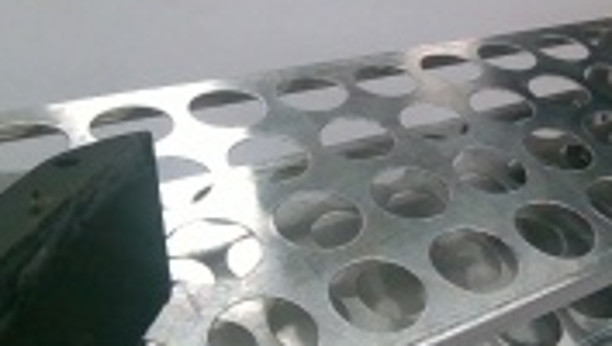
Looking at this photo, what's the depth of the surface at column 471, row 108? Give it in inches. No need to be exact. Answer: approx. 8 in
Determine whether the rack @ column 399, row 237 is located at a distance greater than 14 in from the camera. (Y/N) Answer: N
How far do you reckon the rack @ column 399, row 237 is from the surface at column 592, row 126? Give it in inches. No need to be exact. Answer: approx. 3 in
How far is the surface at column 257, row 77 from where the picture was taken? Give it in inches. No need to be exact. Answer: approx. 8 in
